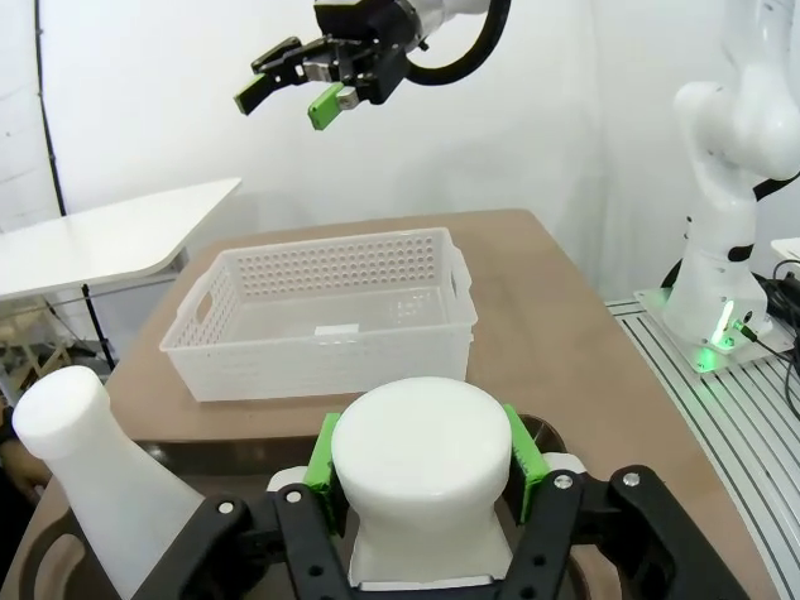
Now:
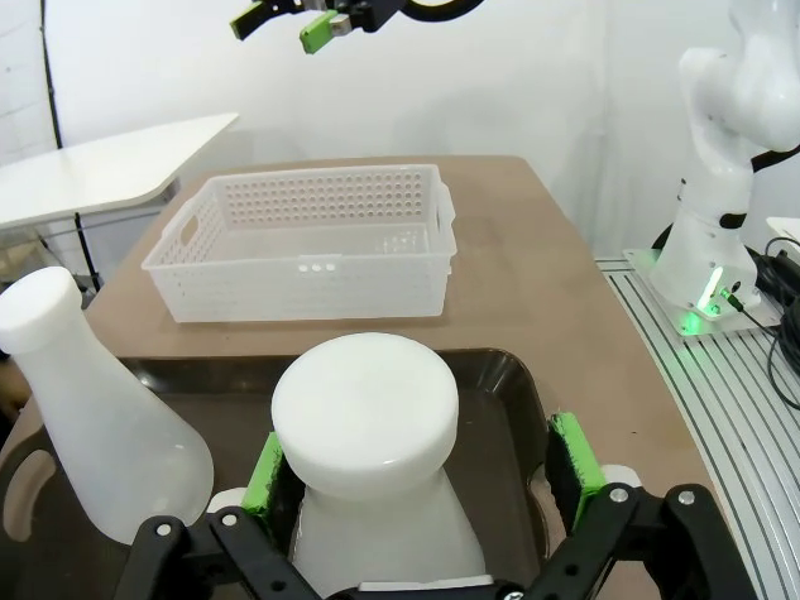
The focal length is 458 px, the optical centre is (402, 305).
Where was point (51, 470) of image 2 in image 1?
[79, 554]
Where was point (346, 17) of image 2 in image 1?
[353, 89]
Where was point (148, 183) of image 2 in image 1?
[156, 255]
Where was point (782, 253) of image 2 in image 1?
[790, 275]
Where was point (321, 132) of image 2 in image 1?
[324, 192]
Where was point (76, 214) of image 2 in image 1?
[84, 285]
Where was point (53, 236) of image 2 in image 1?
[61, 304]
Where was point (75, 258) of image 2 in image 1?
[82, 323]
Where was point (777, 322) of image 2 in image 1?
[791, 346]
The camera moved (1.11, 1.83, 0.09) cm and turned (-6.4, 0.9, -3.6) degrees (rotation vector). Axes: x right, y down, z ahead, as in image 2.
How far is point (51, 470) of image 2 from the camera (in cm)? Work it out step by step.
Same point in image 1: (79, 554)
Lens distortion: too large to triangulate
Depth by eye ≈ 27.0 cm
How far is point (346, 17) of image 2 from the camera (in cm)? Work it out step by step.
Same point in image 1: (353, 89)
Lens distortion: too large to triangulate
Depth by eye ≈ 30.5 cm
